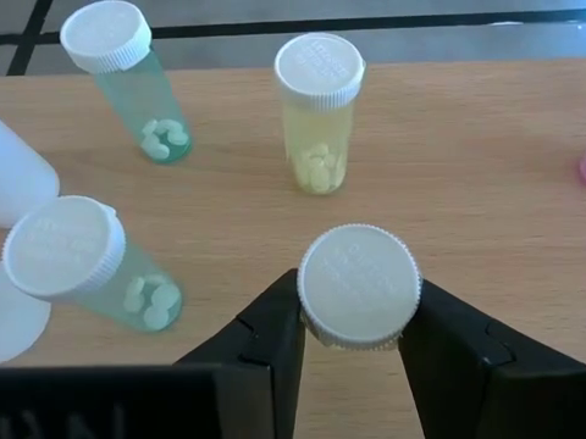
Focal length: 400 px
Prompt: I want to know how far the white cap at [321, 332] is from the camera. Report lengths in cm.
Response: 8.5

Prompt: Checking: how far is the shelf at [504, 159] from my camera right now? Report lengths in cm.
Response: 16.9

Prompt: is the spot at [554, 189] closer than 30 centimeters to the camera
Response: yes

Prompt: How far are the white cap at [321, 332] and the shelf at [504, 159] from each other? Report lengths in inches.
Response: 5.2

